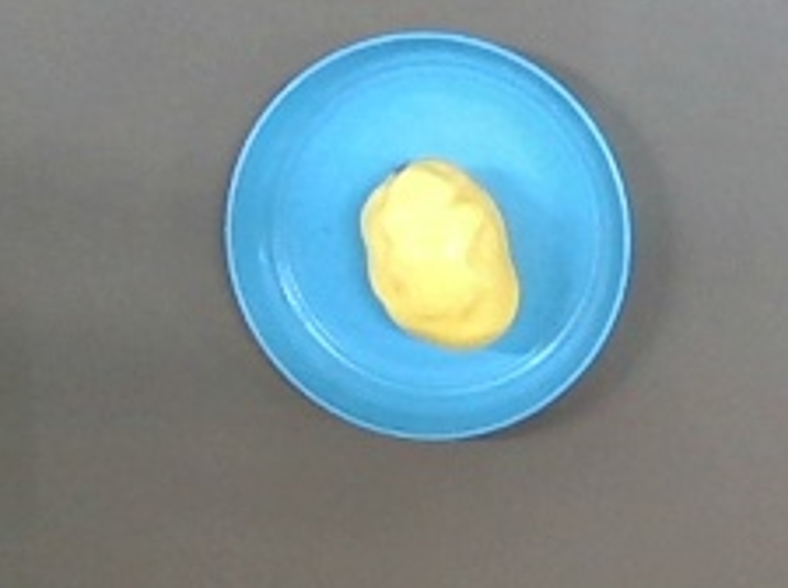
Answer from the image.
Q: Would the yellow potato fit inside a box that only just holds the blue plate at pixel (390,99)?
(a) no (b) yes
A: (b)
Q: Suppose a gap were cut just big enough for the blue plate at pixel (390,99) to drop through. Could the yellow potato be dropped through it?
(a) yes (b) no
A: (a)
